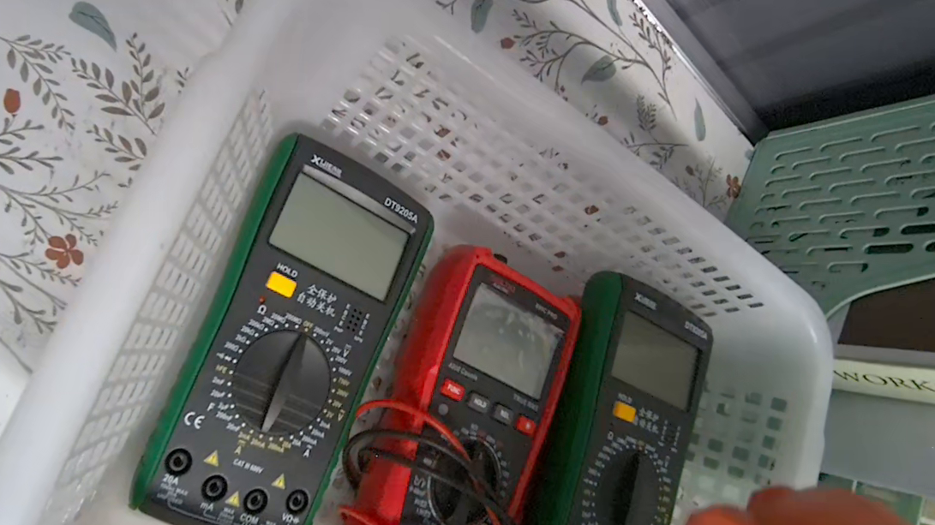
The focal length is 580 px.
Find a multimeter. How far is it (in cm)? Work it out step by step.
Position in the image: (237, 468)
Opposite edges: (206, 316), (365, 383)
Span in pixels = sqrt((365 - 206)^2 + (383 - 316)^2) = 173 px
True span: about 7.8 cm
Depth = focal length * true span / span in pixels = 580 * 7.8 / 173 = 26.2 cm
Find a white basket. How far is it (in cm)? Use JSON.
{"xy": [345, 61], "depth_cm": 24.1}
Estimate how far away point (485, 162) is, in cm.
27.8
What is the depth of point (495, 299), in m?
0.29
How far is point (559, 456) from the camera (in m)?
0.29
